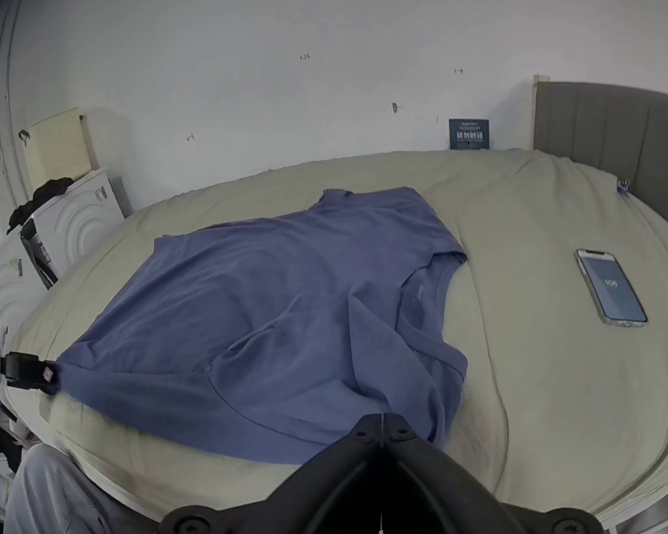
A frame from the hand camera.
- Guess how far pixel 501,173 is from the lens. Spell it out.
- twenty-three inches
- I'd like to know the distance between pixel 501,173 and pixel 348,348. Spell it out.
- twenty-four inches
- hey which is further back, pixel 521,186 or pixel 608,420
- pixel 521,186
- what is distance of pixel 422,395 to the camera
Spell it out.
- seven inches
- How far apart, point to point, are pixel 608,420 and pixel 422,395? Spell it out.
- seven inches
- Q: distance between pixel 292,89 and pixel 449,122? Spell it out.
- twenty-seven inches
